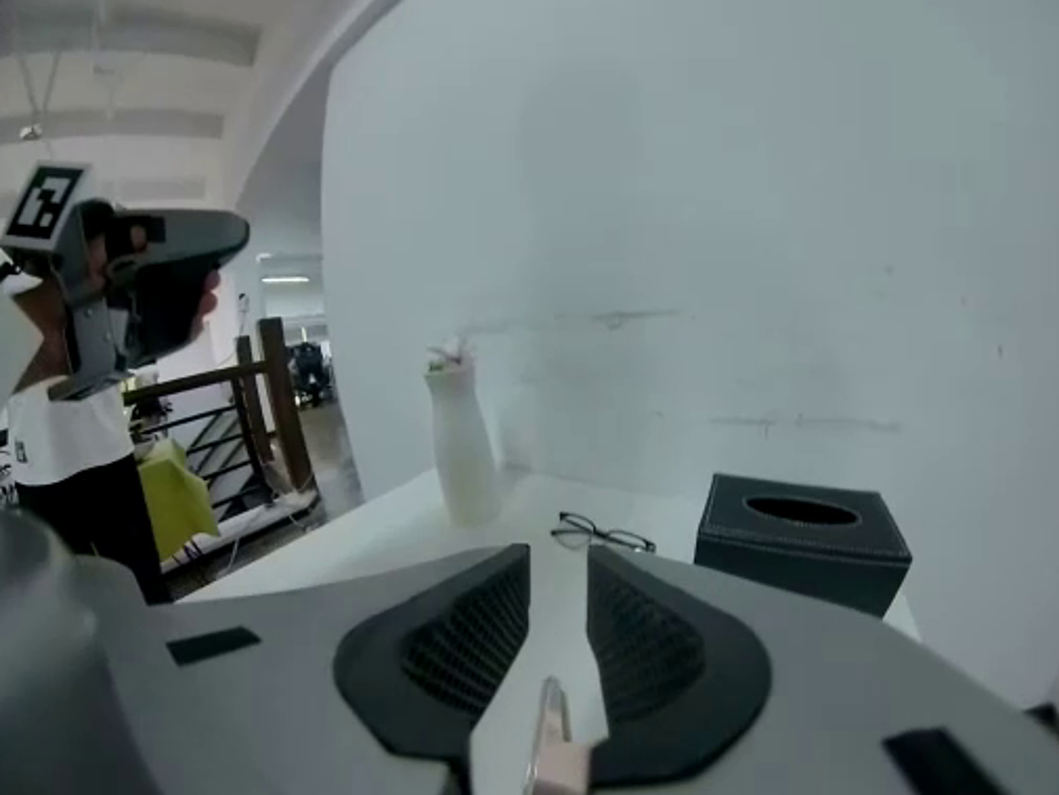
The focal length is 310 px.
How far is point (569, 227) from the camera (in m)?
0.471
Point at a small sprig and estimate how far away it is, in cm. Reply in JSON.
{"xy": [443, 355], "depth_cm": 41.4}
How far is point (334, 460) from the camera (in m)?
2.763
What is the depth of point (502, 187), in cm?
51.3
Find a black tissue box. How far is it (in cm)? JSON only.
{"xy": [802, 540], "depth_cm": 21.6}
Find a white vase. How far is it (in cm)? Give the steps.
Position in the image: (462, 454)
Endpoints: (434, 451), (487, 440)
Span in the image = √((487 - 434)² + (451 - 440)²) = 54 px
Actual span ≈ 7.8 cm
Distance from the camera = focal length × actual span / span in the image = 310 × 7.8 / 54 = 44.8 cm
